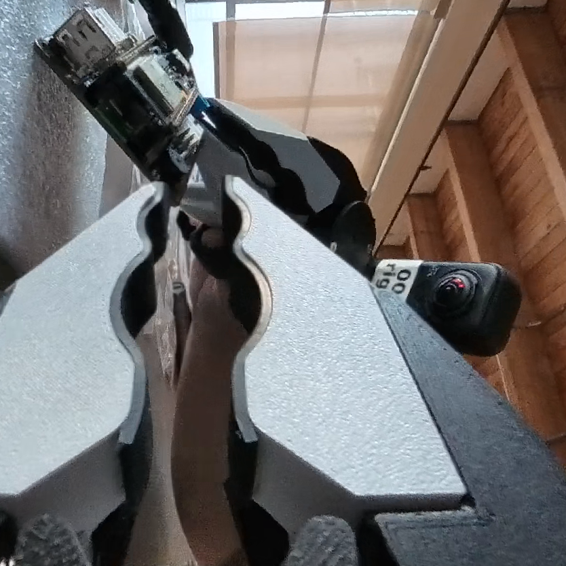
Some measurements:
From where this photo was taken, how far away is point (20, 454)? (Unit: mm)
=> 66
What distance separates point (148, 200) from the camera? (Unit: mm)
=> 116
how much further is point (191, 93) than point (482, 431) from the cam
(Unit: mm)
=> 99
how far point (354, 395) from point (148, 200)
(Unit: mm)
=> 63
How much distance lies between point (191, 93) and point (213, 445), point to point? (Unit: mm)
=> 285
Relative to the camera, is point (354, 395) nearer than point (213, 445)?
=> yes
